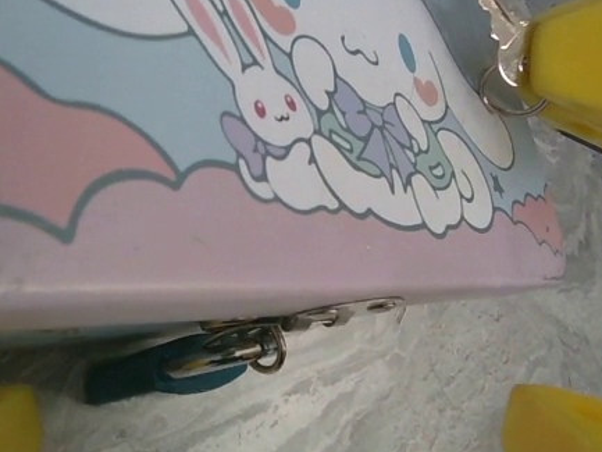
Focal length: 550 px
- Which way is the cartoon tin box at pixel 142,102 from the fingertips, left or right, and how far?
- left by 1.3cm
